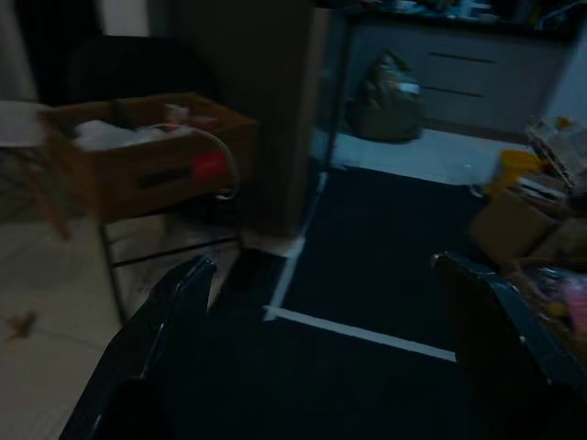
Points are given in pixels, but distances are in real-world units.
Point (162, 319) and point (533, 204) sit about 140.5 centimeters from each other.
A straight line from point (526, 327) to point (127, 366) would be 7.6 centimeters long.
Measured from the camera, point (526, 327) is 7.2 centimeters away.
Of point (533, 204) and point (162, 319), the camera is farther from point (533, 204).
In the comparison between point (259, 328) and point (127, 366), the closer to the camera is point (127, 366).
